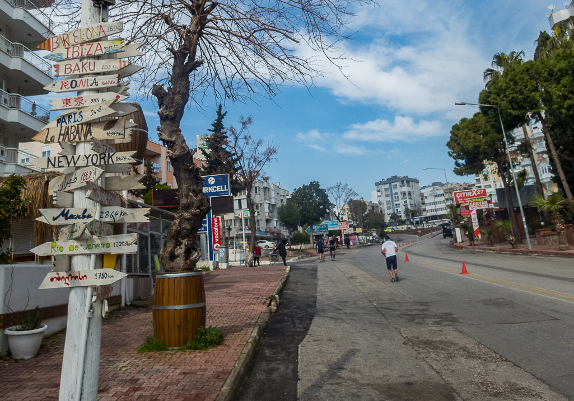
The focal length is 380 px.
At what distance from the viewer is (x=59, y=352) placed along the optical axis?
616 centimetres

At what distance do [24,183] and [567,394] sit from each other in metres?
8.81

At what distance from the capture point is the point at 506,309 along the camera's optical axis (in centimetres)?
789

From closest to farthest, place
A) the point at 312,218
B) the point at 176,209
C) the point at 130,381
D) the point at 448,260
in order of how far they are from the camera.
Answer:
the point at 130,381 < the point at 176,209 < the point at 448,260 < the point at 312,218

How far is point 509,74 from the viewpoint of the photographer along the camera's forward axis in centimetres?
2550

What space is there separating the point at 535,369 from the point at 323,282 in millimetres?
10645

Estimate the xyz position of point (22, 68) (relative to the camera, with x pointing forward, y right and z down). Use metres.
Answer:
(19.77, -13.76, -6.86)

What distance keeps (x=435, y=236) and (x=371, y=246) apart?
2048 cm

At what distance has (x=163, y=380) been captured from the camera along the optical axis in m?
4.56

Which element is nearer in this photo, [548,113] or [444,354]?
[444,354]

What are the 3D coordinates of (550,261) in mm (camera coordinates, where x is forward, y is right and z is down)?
(16891, 11706, 2709)

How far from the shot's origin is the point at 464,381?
4.44 meters

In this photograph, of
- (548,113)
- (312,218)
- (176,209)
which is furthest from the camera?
(312,218)

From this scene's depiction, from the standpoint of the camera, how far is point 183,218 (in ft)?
20.4

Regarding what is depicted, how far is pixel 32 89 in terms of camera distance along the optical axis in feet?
73.1

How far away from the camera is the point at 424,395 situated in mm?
4125

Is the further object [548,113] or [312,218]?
[312,218]

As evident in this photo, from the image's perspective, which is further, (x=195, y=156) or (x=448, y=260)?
(x=195, y=156)

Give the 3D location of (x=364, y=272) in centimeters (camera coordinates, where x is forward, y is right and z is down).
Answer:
(1786, 365, 336)

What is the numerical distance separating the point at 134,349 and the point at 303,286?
8909 millimetres

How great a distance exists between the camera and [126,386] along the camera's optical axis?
14.6 feet

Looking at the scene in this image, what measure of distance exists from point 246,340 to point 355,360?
183cm

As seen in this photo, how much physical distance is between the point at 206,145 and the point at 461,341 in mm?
39570
